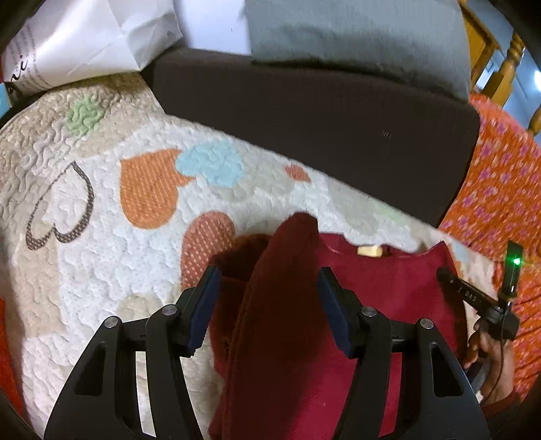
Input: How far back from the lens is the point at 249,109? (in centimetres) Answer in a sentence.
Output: The z-distance from the camera to the point at 249,109 is 28.0 centimetres.
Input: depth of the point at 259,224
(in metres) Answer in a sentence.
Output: The depth of the point at 259,224 is 0.223 metres.
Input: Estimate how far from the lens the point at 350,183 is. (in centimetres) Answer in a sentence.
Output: The point at 350,183 is at a depth of 33.2 centimetres.
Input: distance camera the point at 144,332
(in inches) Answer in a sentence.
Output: The point at 144,332 lies at roughly 2.6 inches from the camera.
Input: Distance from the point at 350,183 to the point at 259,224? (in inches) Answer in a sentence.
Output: A string stretched from the point at 259,224 to the point at 350,183 would measure 7.8 inches.
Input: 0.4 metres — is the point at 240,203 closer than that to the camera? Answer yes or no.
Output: yes
